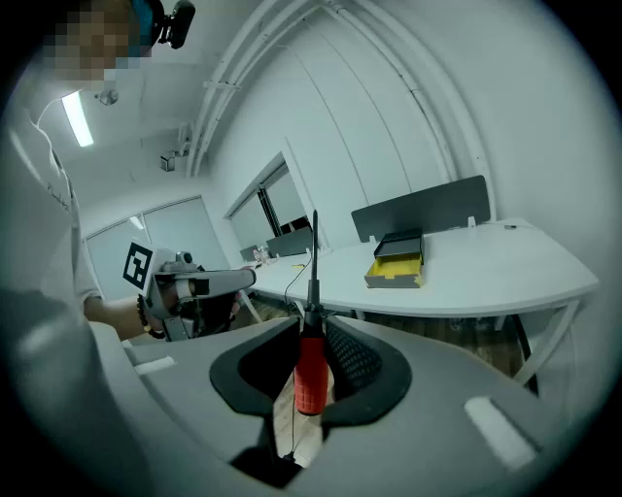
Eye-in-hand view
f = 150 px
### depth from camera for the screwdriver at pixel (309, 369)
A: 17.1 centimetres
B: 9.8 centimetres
B

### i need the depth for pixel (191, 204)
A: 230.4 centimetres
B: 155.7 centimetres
A

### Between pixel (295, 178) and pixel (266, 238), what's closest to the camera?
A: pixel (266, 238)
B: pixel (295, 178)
B

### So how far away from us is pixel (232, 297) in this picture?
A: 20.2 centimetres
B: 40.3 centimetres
A

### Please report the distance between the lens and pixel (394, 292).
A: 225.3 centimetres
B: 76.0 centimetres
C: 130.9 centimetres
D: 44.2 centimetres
D

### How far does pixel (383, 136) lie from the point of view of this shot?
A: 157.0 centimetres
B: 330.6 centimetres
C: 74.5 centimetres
C

